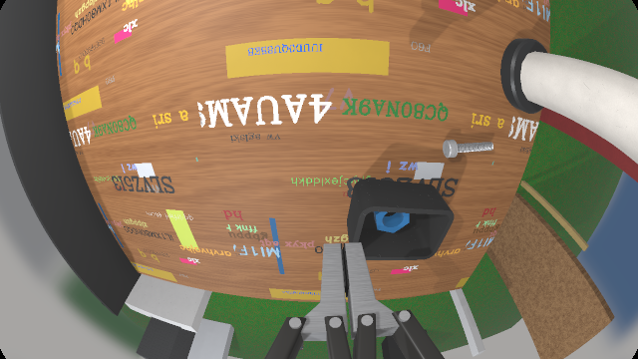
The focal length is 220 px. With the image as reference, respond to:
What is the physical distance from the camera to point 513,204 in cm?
120.7

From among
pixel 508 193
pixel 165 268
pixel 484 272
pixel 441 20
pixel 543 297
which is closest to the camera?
pixel 441 20

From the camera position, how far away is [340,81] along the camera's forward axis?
19.2 cm

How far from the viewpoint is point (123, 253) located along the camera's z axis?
0.344 m

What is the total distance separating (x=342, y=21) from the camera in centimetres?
16.4

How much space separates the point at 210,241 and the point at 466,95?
1.252 feet

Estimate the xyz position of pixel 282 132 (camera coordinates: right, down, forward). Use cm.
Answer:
(-3.6, -4.7, 21.8)

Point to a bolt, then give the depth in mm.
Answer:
[454,148], 201 mm

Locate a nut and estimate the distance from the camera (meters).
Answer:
(390, 221), 0.255 meters

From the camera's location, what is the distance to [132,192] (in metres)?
0.263

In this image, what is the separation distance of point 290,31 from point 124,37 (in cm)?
20.8

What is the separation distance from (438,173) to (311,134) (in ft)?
0.497

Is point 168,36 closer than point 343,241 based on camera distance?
Yes

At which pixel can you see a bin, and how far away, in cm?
(404, 200), 20.9 cm

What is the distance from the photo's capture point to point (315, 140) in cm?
22.2

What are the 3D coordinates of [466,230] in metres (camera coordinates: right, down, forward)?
(0.221, 0.077, 0.282)

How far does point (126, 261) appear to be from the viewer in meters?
0.349

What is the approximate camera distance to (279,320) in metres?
2.094

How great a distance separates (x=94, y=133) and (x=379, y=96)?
15.65 inches

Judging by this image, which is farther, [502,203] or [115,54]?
[502,203]
